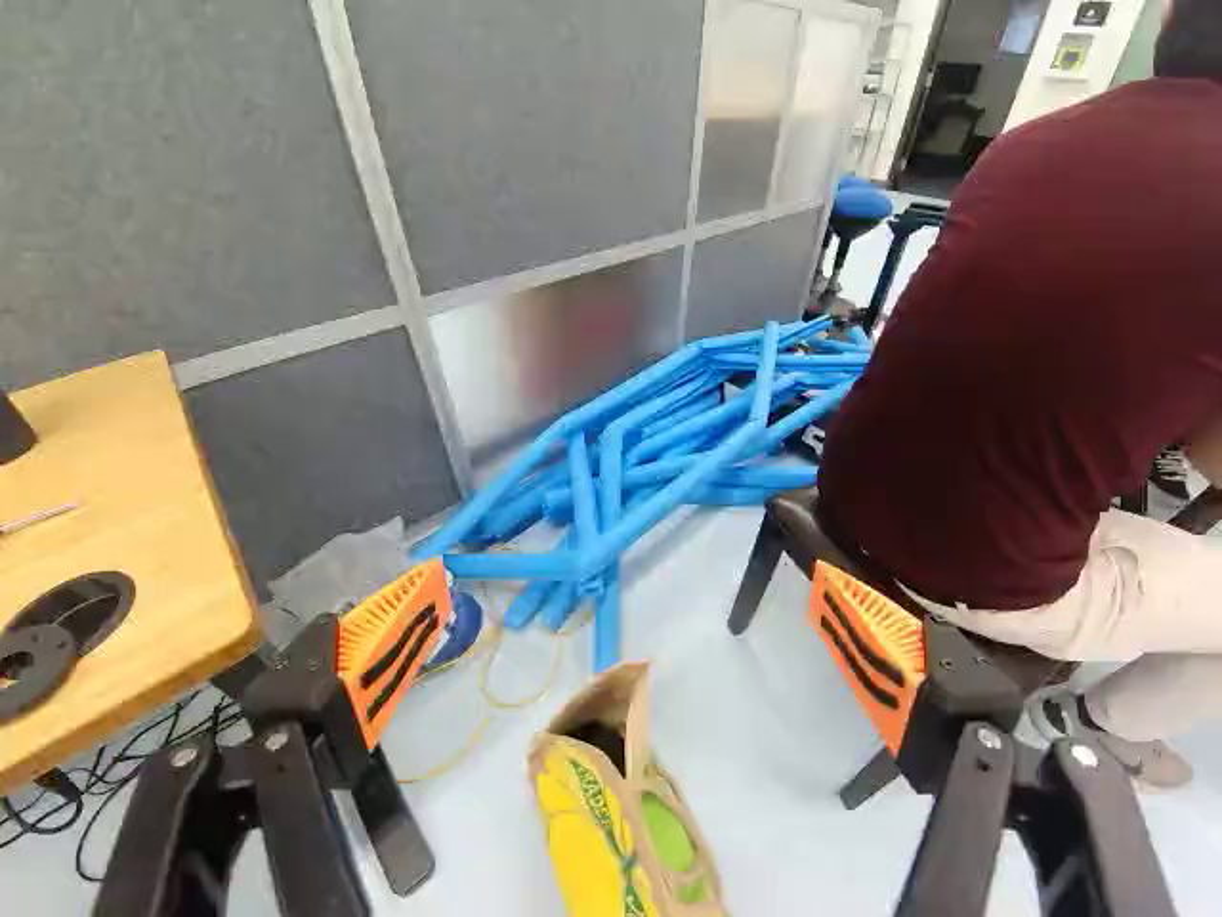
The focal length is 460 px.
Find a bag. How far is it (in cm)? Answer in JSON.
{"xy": [625, 845], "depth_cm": 60.5}
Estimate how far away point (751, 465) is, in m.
1.43
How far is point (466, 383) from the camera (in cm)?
108.5
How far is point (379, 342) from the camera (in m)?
0.90
